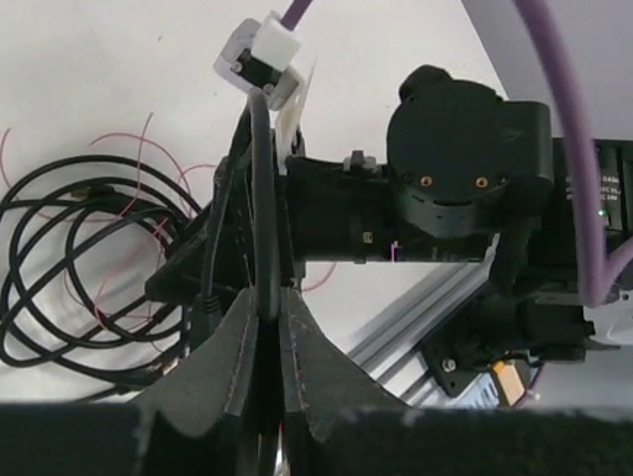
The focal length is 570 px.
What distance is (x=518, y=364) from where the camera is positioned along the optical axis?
2.251ft

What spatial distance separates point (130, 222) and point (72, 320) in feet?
0.283

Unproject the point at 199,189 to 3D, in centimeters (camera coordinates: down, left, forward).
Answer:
(-4.2, 10.7, 48.8)

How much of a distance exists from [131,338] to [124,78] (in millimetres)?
220

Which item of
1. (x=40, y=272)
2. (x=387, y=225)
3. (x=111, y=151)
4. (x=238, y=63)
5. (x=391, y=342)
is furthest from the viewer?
(x=391, y=342)

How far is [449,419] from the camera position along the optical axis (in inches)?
1.26

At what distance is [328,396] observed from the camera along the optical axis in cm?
7.7

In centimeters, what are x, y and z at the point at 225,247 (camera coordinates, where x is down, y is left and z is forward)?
(0.6, 5.2, 30.2)

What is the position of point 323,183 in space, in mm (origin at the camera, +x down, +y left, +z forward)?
(-29, -1, 309)

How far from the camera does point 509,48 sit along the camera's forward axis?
2.747 ft

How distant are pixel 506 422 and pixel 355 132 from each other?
591mm

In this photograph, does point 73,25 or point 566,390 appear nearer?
point 73,25

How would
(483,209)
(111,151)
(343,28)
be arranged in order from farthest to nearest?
(343,28) > (111,151) > (483,209)

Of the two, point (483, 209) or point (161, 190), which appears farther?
point (161, 190)

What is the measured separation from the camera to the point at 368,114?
62.8cm

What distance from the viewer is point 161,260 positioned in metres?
0.457

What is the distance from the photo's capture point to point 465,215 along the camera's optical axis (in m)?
0.237

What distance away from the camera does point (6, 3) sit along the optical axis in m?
0.422

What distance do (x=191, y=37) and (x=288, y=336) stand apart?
1.557 feet

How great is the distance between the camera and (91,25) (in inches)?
18.13

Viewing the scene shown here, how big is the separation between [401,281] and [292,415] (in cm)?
55.0

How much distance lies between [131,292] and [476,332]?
0.378 meters

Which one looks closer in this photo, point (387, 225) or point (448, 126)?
point (448, 126)
